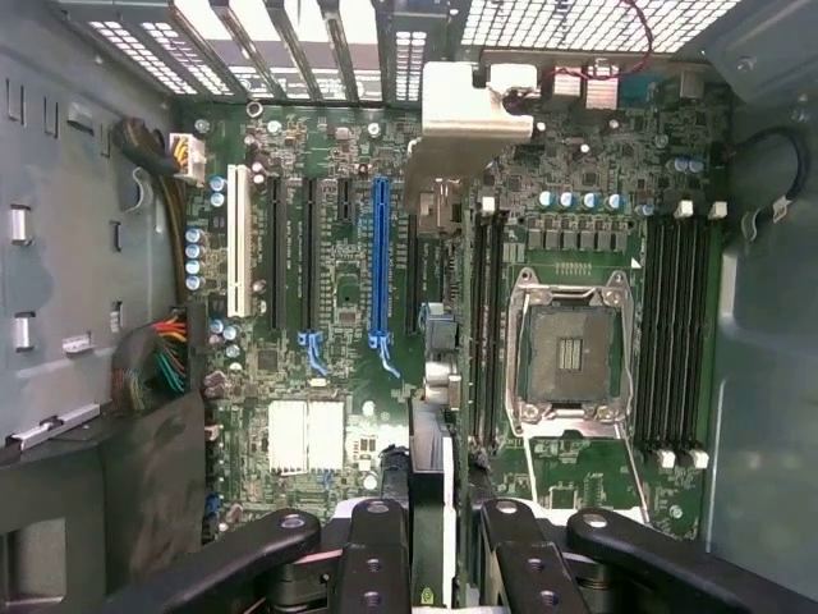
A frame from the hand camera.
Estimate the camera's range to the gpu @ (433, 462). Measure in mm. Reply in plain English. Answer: In this image, the depth of the gpu @ (433, 462) is roughly 133 millimetres.
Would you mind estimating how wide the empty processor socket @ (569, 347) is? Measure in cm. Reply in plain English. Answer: For the empty processor socket @ (569, 347), the width is 7.4 centimetres.
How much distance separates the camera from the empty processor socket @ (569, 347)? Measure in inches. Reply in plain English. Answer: The z-distance from the camera to the empty processor socket @ (569, 347) is 12.0 inches.
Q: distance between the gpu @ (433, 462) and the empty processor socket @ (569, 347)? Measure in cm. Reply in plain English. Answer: Measured point to point, the gpu @ (433, 462) and the empty processor socket @ (569, 347) are 19.6 centimetres apart.
